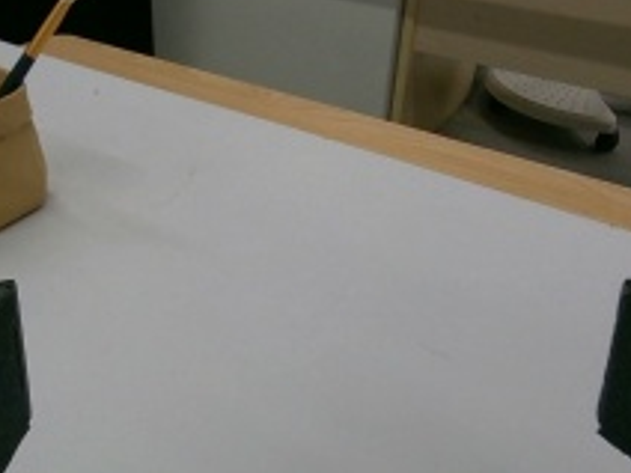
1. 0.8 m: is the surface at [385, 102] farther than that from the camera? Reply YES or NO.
YES.
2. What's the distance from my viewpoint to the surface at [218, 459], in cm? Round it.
Depth: 25 cm.
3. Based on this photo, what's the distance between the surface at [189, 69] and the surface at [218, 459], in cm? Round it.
I get 47 cm.
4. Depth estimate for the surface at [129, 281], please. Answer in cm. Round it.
I'd say 34 cm.
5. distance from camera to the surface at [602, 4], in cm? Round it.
Estimated at 133 cm.
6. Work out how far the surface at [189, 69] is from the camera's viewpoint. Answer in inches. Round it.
That's 25 in.
